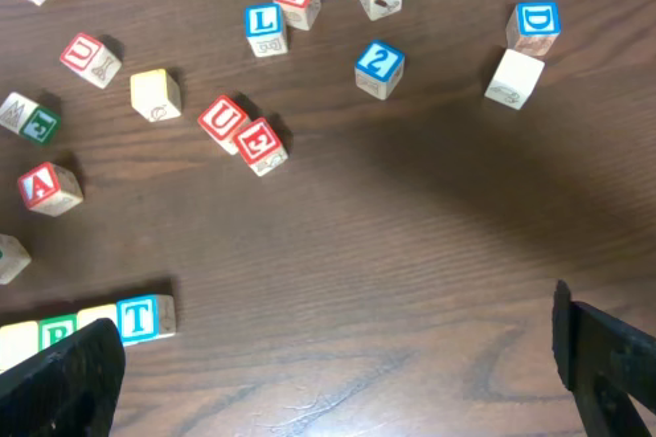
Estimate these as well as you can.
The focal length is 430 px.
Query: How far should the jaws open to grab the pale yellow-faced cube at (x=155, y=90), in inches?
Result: About 1.6 in across.
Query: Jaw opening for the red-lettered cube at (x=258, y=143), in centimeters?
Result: I'd put it at 2.9 cm.
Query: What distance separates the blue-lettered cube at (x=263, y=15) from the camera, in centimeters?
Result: 36.0 cm.
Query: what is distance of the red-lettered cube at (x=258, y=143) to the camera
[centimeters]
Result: Close to 33.0 cm.
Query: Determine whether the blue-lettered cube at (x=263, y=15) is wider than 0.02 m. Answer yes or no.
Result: yes
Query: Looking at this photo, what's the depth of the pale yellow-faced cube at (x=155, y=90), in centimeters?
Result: I'd estimate 35.1 cm.
